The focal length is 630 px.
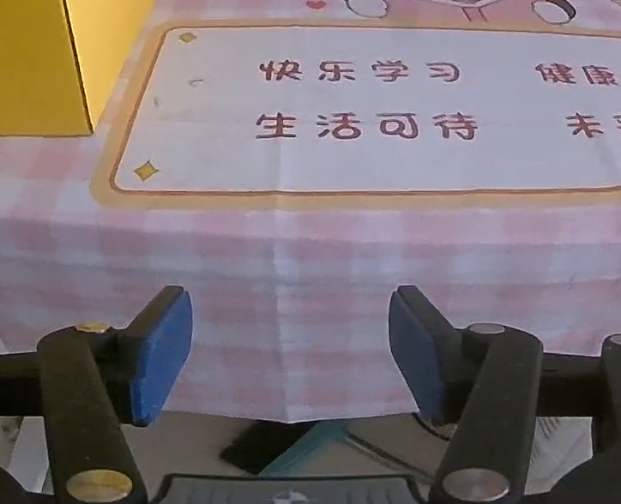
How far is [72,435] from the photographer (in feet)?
0.22

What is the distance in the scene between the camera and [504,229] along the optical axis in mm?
319

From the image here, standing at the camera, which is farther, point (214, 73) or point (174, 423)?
point (174, 423)

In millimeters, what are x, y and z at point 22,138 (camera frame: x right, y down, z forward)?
(-177, -66, 362)

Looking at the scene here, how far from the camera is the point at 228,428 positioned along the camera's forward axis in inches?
40.29

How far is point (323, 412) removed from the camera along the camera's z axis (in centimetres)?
44.5

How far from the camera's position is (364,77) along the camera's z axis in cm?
41.4

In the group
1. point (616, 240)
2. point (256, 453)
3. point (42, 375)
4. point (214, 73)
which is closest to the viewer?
point (42, 375)

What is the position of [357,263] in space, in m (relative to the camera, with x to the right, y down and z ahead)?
(0.023, 0.006, 0.323)

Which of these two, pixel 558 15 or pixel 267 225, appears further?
pixel 558 15

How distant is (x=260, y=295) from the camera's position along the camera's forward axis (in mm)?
341

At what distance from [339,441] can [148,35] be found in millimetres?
755

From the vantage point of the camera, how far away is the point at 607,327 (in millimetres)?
358

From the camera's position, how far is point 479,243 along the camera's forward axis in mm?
314

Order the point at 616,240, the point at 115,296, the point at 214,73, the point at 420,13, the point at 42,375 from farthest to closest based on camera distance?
the point at 420,13 > the point at 214,73 > the point at 115,296 > the point at 616,240 > the point at 42,375

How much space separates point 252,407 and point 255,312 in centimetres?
11.4

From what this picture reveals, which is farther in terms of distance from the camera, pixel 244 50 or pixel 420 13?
pixel 420 13

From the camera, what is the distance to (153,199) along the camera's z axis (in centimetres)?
33.0

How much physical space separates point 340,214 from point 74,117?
0.549ft

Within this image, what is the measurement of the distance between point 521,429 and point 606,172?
0.33m

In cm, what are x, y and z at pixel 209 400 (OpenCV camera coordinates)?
(-6.8, 10.5, 43.5)

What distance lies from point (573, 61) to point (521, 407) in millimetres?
430

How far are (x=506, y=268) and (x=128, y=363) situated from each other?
0.26 metres
